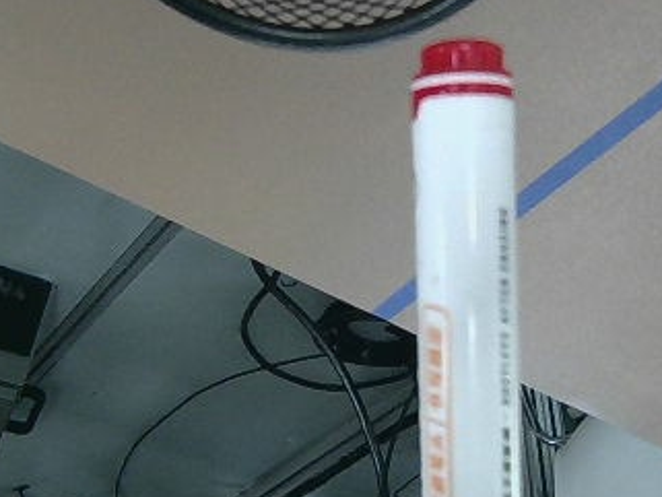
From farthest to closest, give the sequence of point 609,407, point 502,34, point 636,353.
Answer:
1. point 609,407
2. point 636,353
3. point 502,34

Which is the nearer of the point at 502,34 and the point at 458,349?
the point at 458,349

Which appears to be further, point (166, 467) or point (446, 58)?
point (166, 467)

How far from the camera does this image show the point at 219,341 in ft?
5.783

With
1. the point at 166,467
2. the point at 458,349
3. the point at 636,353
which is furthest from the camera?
the point at 166,467

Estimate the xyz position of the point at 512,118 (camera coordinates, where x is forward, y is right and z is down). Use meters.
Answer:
(0.132, 0.025, -0.018)

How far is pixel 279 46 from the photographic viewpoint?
201 mm

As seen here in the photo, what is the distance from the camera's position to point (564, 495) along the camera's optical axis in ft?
4.106

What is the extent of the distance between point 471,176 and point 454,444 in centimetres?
3.7

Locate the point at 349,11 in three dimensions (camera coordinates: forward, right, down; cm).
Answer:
(20.3, 0.4, -5.0)

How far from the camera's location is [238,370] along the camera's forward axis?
6.037 feet

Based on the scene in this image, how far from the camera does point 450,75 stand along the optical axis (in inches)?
5.04

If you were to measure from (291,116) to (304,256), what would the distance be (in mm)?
77

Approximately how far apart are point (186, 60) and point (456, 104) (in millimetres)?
219

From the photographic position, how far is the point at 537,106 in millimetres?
342

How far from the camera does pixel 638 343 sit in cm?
45.0

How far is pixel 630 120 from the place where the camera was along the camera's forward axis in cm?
34.5

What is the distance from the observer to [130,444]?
2.073 meters

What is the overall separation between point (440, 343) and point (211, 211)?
10.45 inches

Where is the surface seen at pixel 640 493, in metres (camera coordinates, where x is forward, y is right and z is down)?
(1.090, 0.362, 0.288)

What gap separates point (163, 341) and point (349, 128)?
146.5cm

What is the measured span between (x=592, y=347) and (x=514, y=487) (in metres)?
0.337

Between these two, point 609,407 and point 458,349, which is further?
point 609,407
